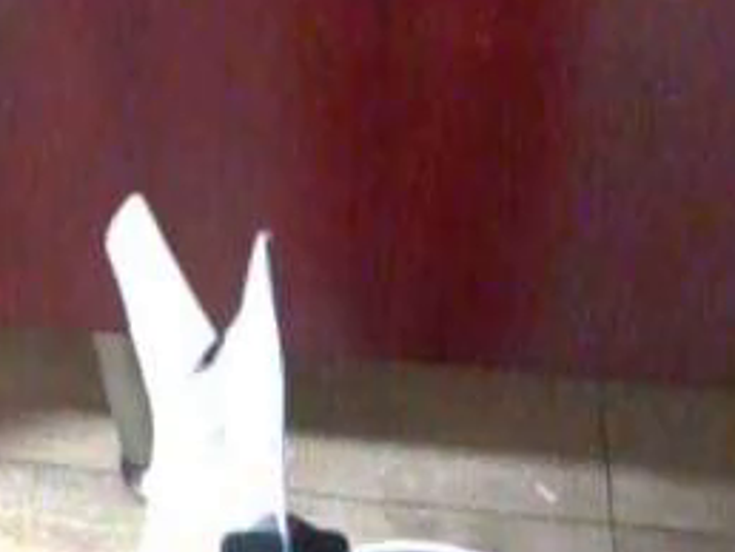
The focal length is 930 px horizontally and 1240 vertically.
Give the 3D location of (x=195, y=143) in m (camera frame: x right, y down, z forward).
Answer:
(-0.094, -0.053, 0.487)

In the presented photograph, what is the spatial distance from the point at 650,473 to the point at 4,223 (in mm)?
505

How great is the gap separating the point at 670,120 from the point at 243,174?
21.4 centimetres

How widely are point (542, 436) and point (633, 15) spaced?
38.2cm

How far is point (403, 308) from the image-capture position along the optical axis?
0.551 m

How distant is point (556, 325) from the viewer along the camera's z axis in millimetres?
552

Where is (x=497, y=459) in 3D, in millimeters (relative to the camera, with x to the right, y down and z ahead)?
(98, 109, 756)

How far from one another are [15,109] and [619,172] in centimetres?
31.6

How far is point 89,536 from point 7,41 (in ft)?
1.176

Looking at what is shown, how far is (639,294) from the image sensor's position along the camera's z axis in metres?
0.534

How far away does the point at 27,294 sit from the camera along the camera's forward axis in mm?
568

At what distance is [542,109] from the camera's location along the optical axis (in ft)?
1.522

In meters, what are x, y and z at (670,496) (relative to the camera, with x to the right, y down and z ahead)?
(0.225, 0.125, 0.742)

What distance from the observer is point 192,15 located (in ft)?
1.448

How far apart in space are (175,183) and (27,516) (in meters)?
0.332

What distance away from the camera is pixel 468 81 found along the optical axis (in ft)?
1.499

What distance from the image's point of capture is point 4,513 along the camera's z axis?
720 millimetres

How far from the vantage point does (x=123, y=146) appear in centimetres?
49.2
